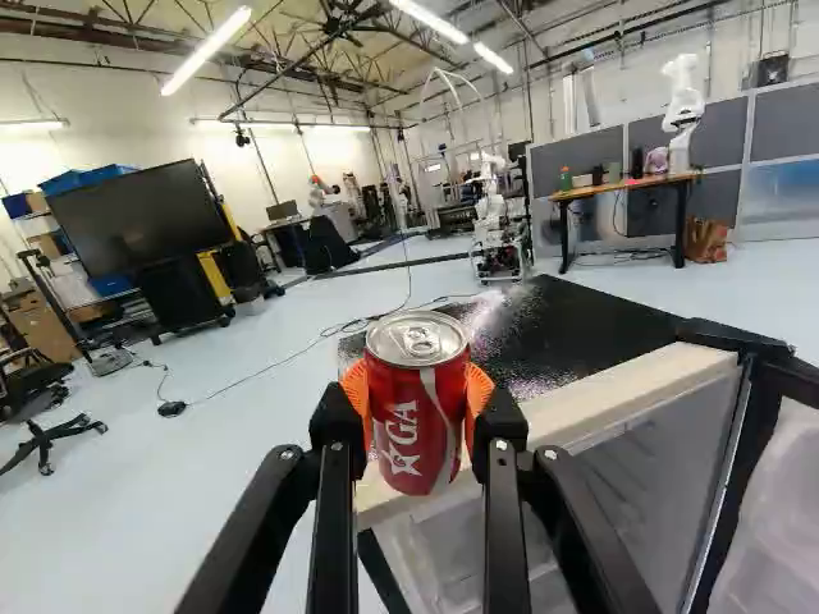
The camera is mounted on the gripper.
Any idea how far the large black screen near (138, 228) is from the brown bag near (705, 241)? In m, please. About 5.132 m apart.
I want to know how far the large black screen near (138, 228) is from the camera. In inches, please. Estimated at 118.5 in.
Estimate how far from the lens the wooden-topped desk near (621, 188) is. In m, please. Depth: 2.431 m.
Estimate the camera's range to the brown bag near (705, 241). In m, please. Looks like 2.374 m.
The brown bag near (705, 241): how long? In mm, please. About 357 mm.
